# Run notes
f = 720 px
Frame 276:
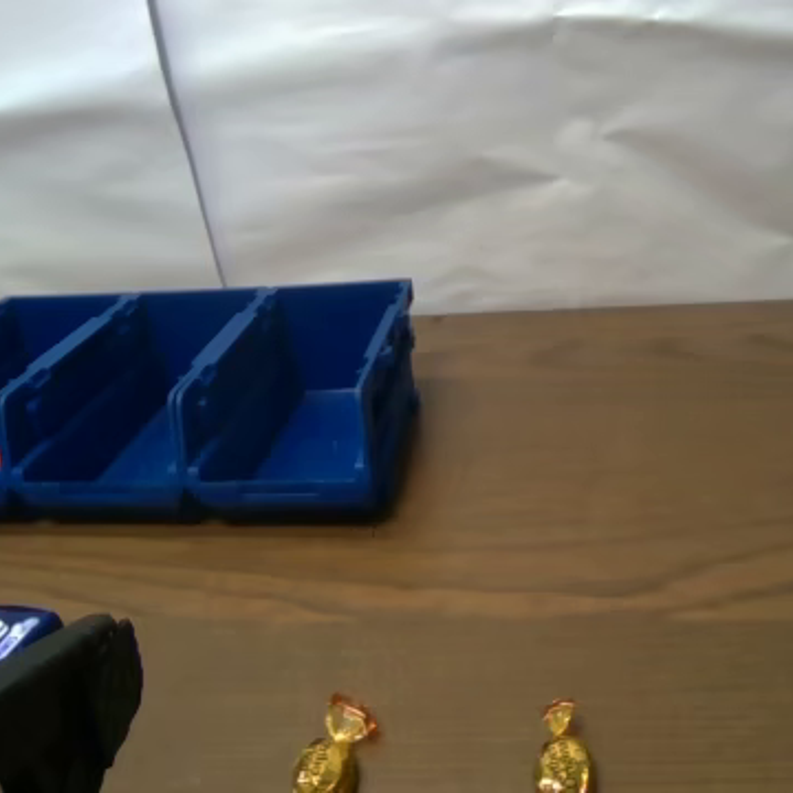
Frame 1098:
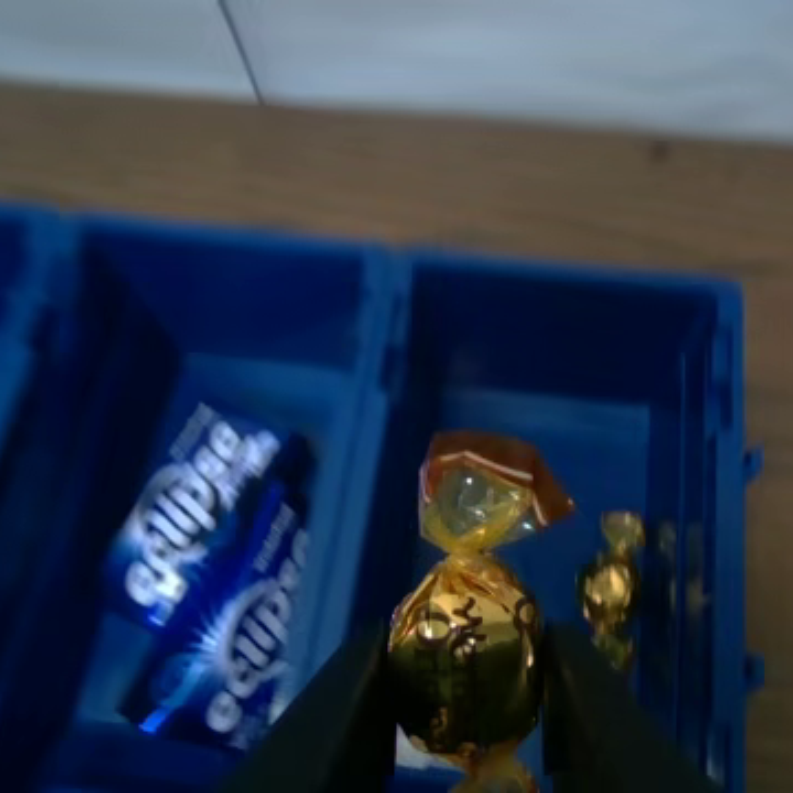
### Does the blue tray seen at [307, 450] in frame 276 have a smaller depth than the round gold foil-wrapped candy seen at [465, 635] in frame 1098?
No

